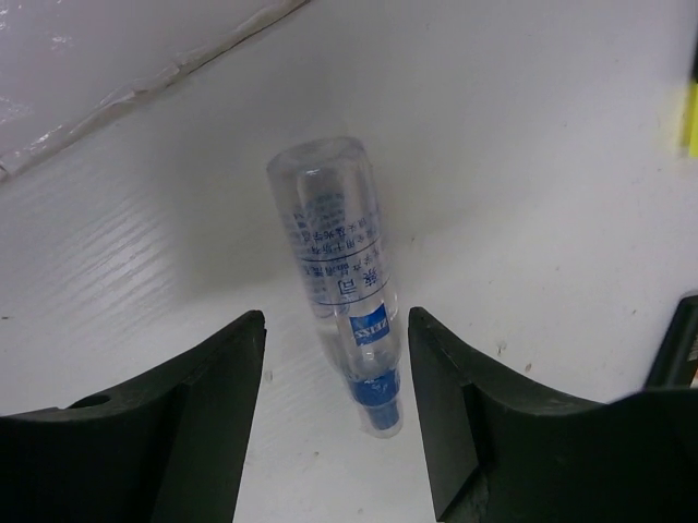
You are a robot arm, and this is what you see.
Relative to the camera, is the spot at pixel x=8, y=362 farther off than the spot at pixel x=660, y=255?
no
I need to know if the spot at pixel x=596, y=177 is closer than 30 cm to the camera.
yes
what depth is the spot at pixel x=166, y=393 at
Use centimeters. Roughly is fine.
approximately 8 cm
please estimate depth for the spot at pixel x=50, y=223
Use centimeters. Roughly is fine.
approximately 14 cm
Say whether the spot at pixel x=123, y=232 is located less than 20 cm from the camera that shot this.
yes
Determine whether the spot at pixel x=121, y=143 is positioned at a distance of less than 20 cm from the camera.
yes
